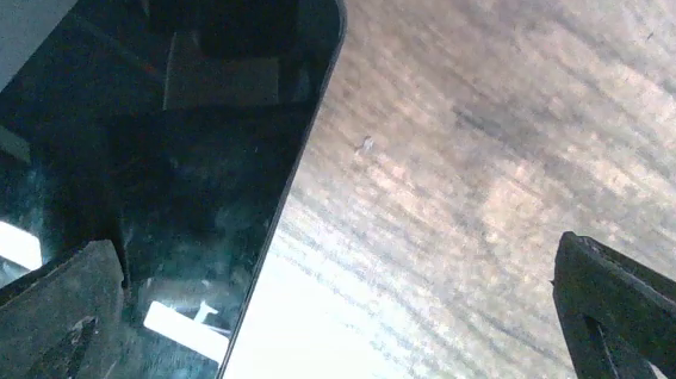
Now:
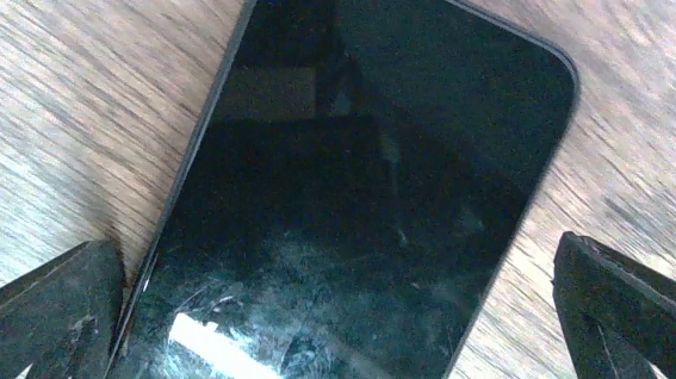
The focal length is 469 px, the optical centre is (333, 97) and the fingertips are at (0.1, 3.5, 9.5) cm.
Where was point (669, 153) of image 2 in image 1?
[510, 60]
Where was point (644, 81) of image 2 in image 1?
out of view
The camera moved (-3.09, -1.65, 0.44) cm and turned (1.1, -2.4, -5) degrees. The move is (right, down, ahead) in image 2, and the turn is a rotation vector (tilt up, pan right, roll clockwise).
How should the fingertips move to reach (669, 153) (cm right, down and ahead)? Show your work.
Same point in image 1: (510, 60)
Lens distortion: small
Corrected for the turn = (510, 60) rotated by (-1.1, 2.4, 5) degrees = (535, 85)
Shift in x = 535 - 669 = -134 px
Pixels from centre = 535 - 333 = 202 px
Depth = (focal length * move right - pixels from centre * move ahead) / shift = (469 * (-3.09) - 202 * 0.44) / (-134) = (-1449.21 - 88.88) / (-134) = -1538.09 / (-134) = 11.5 cm
Right of the camera ≈ 8.4 cm
Down from the camera ≈ 1.4 cm
From the fingertips = (right, down, depth) - fingertips = (8.4, 1.4, 11.5) - (0.1, 3.5, 9.5) = (8.3, -2.1, 2.0) cm
Is that point where the fingertips would close? no
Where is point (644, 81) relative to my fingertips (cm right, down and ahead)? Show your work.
Same point in image 1: out of view, so can't triangulate
Depth ≈ 10.7 cm
Right of the camera = (x - centre x) * depth / focal length = (644 - 333) * 10.7 / 469 = 7.1 cm
Down from the camera = (y - centre y) * depth / focal length = (81 - 97) * 10.7 / 469 = -0.4 cm
From the fingertips = (right, down, depth) - fingertips = (7.1, -0.4, 10.7) - (0.1, 3.5, 9.5) = (7.0, -3.9, 1.2) cm
Is that point where the fingertips would close? no
